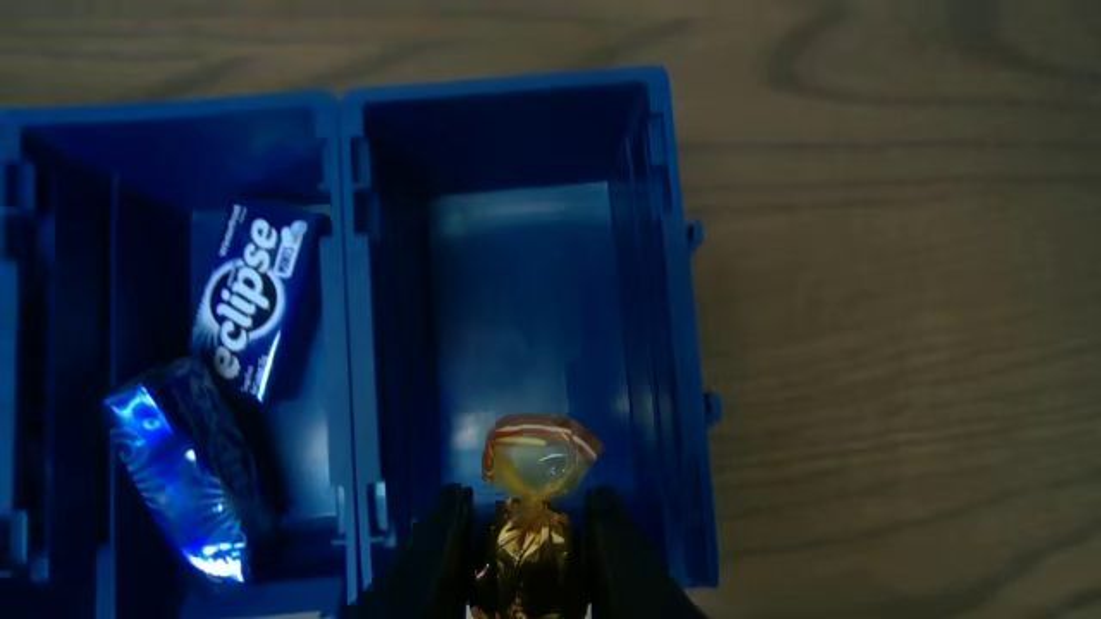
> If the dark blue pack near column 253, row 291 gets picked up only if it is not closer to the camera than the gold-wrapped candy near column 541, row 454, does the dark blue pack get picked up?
yes
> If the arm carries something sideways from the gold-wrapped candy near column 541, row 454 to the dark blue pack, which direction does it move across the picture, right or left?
left
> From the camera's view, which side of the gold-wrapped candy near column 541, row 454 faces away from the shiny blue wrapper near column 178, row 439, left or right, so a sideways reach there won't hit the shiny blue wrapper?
right
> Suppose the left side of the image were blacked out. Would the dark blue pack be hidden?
yes
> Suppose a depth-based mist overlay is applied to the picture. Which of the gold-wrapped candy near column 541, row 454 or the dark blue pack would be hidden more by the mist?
the dark blue pack
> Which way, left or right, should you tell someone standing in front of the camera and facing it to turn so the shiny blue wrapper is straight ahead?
right
